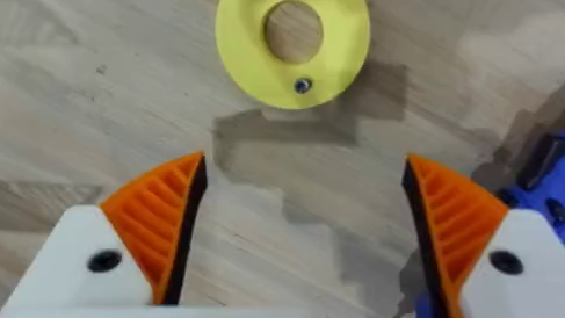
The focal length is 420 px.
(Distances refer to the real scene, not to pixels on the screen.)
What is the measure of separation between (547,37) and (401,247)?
0.522 feet

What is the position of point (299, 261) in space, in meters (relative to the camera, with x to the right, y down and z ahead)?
(0.013, 0.074, 0.310)

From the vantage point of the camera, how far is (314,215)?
0.967 ft

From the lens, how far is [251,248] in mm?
311

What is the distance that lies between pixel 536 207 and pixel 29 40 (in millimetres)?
324

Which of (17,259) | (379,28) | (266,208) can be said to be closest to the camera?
(379,28)

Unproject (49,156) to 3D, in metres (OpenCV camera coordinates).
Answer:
(-0.164, -0.002, 0.304)

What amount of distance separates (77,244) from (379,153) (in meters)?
0.185

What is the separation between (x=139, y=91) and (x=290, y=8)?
0.112 meters

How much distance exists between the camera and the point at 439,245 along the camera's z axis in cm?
16.4

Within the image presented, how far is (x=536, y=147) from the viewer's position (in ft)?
0.784

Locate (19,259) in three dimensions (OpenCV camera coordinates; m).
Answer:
(-0.207, 0.079, 0.341)

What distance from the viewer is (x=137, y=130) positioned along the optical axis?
0.946 ft

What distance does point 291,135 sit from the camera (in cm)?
27.6

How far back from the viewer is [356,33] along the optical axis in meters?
0.234

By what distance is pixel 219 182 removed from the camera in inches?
11.61

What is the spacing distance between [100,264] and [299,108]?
0.471 ft

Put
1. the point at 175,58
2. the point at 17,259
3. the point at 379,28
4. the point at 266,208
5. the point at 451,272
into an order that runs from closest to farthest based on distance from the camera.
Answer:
the point at 451,272, the point at 379,28, the point at 175,58, the point at 266,208, the point at 17,259

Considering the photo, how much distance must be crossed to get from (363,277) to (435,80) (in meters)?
0.148

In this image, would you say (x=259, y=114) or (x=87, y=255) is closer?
(x=87, y=255)

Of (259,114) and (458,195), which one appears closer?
(458,195)

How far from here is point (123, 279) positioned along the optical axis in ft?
0.455

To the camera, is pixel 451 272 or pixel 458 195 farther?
pixel 458 195
